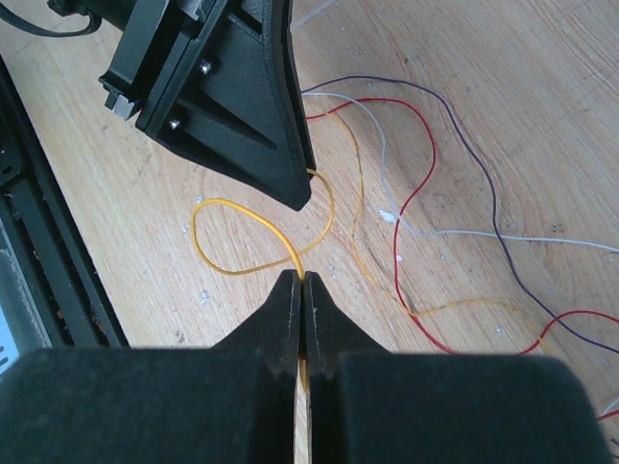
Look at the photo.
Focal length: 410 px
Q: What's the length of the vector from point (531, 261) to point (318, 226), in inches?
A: I get 6.7in.
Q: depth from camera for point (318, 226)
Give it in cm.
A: Estimated at 34.8cm.
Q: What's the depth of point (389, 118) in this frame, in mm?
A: Approximately 355mm.
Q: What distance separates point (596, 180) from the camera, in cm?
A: I'd estimate 31.8cm.
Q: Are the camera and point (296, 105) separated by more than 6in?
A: Yes
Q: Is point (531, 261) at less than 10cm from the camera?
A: No
